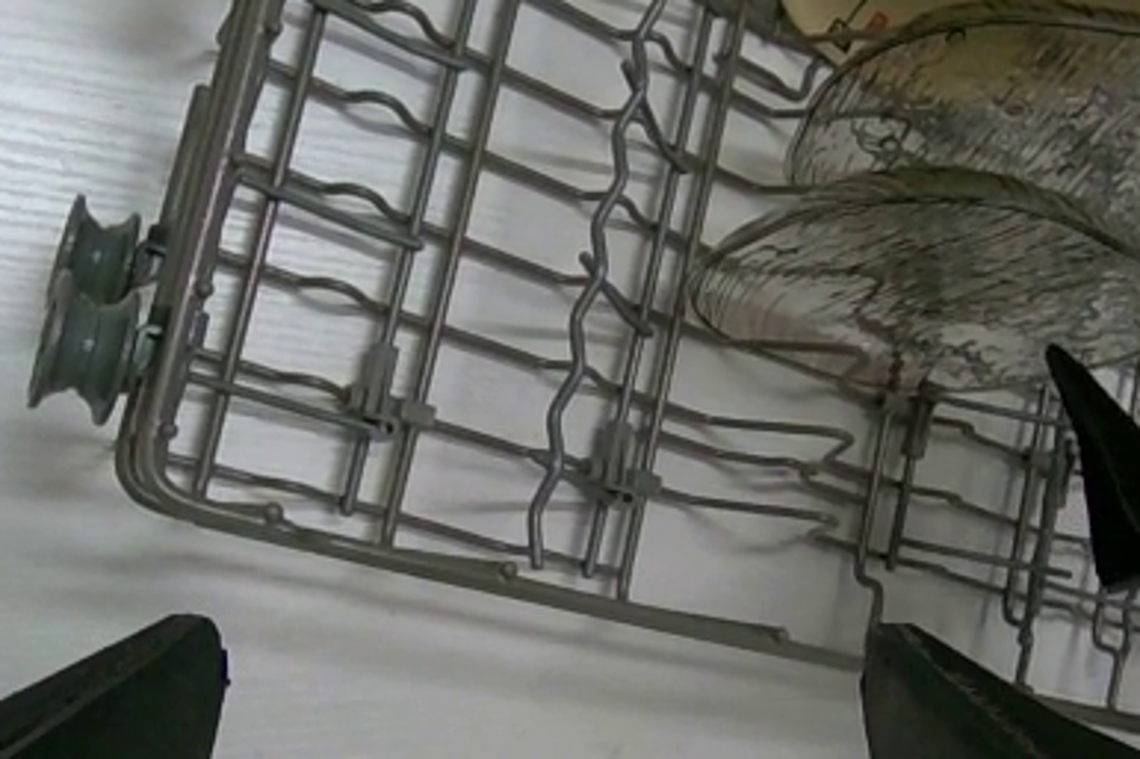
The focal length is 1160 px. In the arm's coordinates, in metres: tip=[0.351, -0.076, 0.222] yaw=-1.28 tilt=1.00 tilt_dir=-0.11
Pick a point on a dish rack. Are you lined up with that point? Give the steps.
Dish rack: pixel (394, 341)
Spot straight below the gripper: (188, 578)
Gap right in the picture ≈ 0.060 m
Gap up in the picture ≈ 0.071 m
Picture right, in the arm's axes = (cos(yaw), sin(yaw)) = (cos(-1.28), sin(-1.28)) = (0.287, -0.958)
Picture up, in the arm's axes = (-sin(yaw), cos(yaw)) = (0.958, 0.287)
Move = gap right × picture right + gap up × picture up = 0.060 × (0.287, -0.958) + 0.071 × (0.958, 0.287) = (0.085, -0.037) m
New position = tip + move = (0.351, -0.076) + (0.085, -0.037) = (0.436, -0.113) m
Distance to move = √(0.085² + (-0.037)²) = 0.093 m
Lined up (within 0.02 m)? 0.093 ≥ 0.02, so no
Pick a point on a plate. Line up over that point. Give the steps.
Plate: pixel (899, 282)
Spot straight below the gripper: (188, 578)
Gap right in the picture ≈ 0.207 m
Gap up in the picture ≈ 0.092 m
Picture right, in the arm's axes = (cos(yaw), sin(yaw)) = (cos(-1.28), sin(-1.28)) = (0.287, -0.958)
Picture up, in the arm's axes = (-sin(yaw), cos(yaw)) = (0.958, 0.287)
Move = gap right × picture right + gap up × picture up = 0.207 × (0.287, -0.958) + 0.092 × (0.958, 0.287) = (0.148, -0.172) m
New position = tip + move = (0.351, -0.076) + (0.148, -0.172) = (0.499, -0.248) m
Distance to move = √(0.148² + (-0.172)²) = 0.227 m
Already lined up (within 0.02 m)? 0.227 ≥ 0.02, so no
